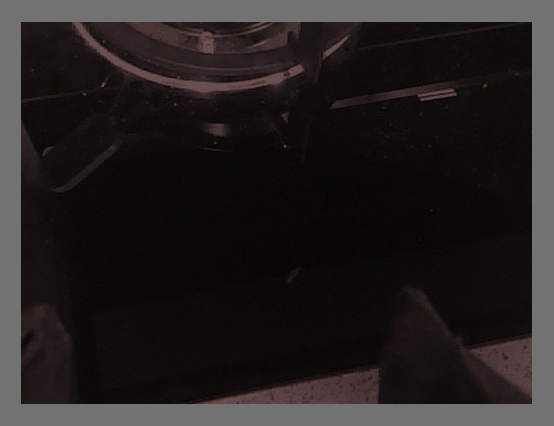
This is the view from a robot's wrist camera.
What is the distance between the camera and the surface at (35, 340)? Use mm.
95 millimetres.
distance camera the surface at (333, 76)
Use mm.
343 millimetres.
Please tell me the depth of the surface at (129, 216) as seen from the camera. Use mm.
295 millimetres.
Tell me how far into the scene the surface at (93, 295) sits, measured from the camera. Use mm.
276 millimetres.
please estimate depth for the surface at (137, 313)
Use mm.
273 millimetres.
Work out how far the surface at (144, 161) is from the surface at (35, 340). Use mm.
221 millimetres.
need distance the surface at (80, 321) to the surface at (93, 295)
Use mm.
13 millimetres.
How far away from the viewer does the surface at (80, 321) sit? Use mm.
270 millimetres.
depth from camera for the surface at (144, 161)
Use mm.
310 millimetres.
